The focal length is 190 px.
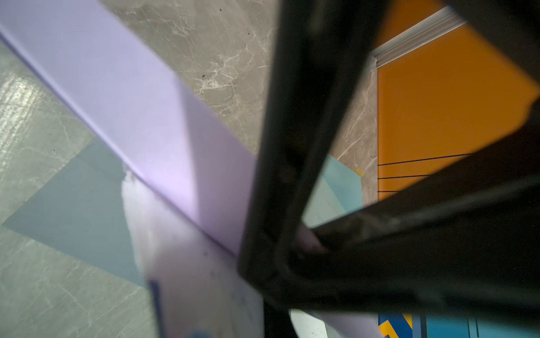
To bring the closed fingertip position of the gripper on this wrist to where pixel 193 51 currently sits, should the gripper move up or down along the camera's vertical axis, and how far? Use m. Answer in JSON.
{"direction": "up", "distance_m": 0.193}

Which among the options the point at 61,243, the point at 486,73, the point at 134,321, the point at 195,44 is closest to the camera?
the point at 61,243

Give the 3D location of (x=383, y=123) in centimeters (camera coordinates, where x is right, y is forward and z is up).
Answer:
(36.6, 58.3, 11.9)

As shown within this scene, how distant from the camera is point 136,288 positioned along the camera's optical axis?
193mm

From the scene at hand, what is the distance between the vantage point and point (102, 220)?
18.3cm

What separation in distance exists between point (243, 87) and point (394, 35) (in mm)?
567

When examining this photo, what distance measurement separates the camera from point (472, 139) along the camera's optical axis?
419mm

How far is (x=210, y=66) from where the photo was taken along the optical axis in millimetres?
269

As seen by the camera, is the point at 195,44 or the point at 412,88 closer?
the point at 195,44

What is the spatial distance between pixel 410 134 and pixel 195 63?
56.1 cm

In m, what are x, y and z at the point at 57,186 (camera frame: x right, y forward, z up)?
(-0.185, 0.169, -0.018)

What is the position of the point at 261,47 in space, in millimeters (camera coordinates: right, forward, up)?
(-6, 328, 189)

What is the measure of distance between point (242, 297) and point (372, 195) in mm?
521

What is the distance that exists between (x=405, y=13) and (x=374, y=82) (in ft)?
0.58

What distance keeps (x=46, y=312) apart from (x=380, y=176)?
658 mm

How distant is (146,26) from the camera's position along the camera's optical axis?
0.741 ft

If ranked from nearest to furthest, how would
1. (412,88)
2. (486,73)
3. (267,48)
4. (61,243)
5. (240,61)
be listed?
(61,243) < (240,61) < (267,48) < (486,73) < (412,88)

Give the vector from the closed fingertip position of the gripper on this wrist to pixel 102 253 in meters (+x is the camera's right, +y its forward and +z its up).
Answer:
(-0.156, 0.086, -0.029)

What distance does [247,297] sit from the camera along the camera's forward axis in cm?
6.9

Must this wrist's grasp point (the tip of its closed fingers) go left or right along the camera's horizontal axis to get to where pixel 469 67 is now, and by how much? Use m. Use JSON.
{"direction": "right", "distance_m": 0.491}

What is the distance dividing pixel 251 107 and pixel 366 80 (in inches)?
17.01

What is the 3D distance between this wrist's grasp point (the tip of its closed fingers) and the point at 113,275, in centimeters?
17.9

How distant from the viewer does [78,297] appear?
169 mm

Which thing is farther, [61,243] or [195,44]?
[195,44]

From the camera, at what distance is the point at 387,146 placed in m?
0.56

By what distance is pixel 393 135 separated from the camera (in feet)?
1.80

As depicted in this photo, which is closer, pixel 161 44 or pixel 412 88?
pixel 161 44
